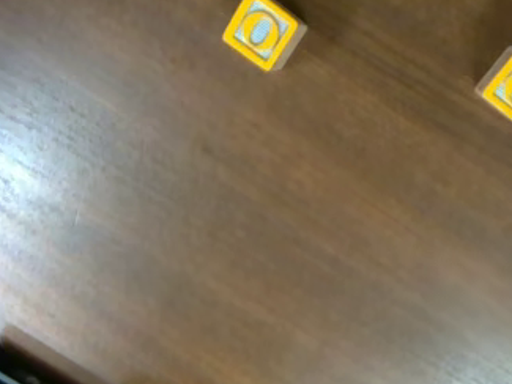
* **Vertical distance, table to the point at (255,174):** 0.000 m
